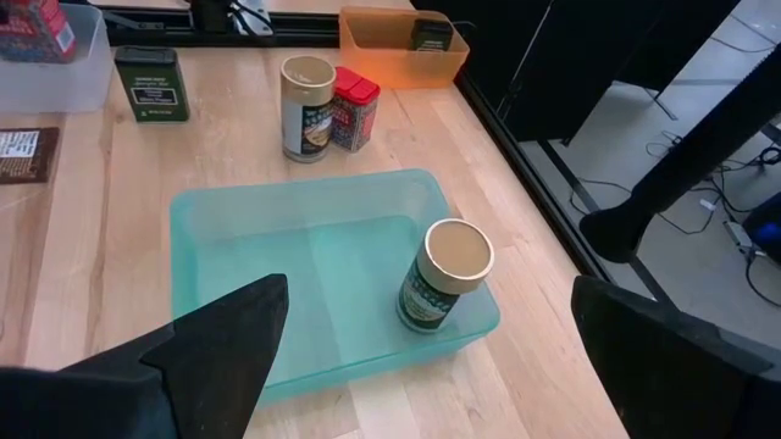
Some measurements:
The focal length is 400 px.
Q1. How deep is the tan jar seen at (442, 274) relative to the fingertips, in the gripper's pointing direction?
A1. Still 172mm.

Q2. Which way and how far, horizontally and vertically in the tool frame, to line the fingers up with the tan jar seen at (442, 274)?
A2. Go 26mm to the right and 88mm down.

